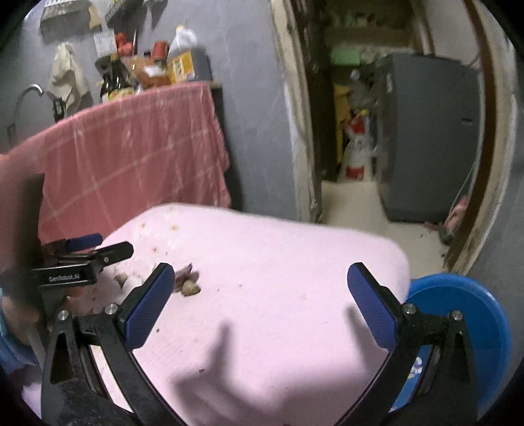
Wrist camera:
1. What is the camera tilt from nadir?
60°
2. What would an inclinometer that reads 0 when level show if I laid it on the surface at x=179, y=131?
87°
